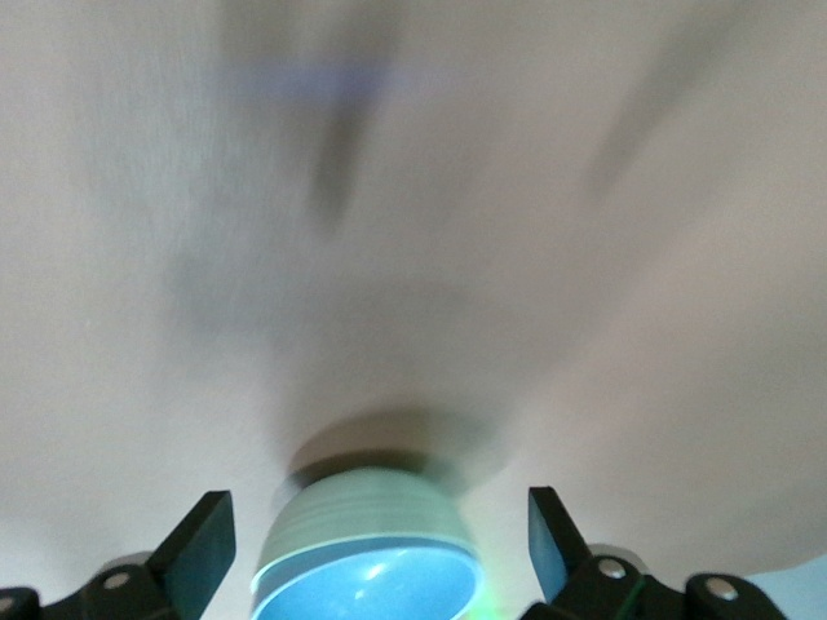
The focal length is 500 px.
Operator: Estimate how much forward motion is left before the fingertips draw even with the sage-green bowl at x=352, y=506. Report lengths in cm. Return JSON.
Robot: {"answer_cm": 9.3}
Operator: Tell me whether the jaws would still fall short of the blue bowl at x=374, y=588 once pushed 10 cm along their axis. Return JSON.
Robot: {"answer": true}
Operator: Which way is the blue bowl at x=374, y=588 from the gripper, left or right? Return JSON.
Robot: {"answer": "left"}
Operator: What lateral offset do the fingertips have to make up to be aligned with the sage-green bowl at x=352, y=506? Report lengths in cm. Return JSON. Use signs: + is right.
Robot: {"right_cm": -2.2}
